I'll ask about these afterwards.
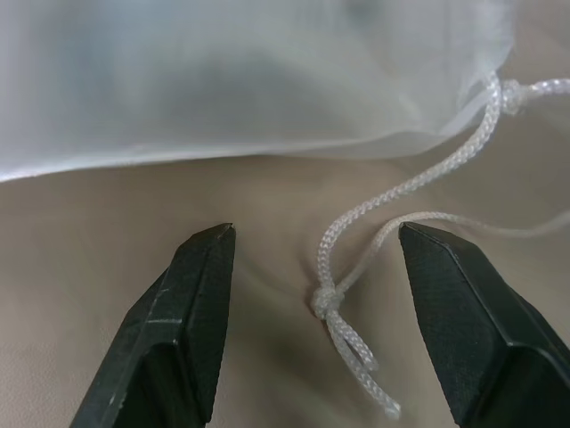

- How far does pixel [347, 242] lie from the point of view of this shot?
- 11.3 centimetres
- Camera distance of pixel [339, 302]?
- 10.7 centimetres
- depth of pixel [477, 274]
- 6.9 centimetres
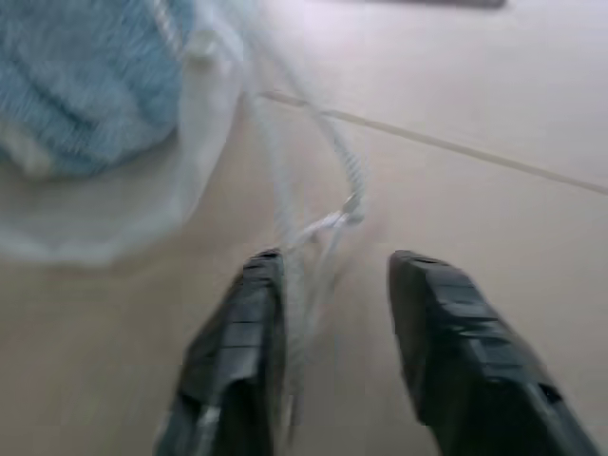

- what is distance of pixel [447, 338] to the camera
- 6.3 centimetres
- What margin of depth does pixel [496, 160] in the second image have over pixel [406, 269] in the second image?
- 7.3 centimetres
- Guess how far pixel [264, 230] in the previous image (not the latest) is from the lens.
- 10.9 centimetres
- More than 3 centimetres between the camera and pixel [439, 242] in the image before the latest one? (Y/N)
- Y
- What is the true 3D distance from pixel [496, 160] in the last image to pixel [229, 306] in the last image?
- 13.8 centimetres
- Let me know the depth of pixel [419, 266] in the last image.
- 8.1 centimetres
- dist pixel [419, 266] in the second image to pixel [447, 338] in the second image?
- 2.0 centimetres
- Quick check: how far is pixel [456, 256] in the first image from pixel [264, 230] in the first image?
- 5.5 centimetres
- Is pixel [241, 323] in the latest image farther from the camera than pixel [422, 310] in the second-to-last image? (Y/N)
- N
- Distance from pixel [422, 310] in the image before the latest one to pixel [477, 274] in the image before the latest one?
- 2.3 centimetres
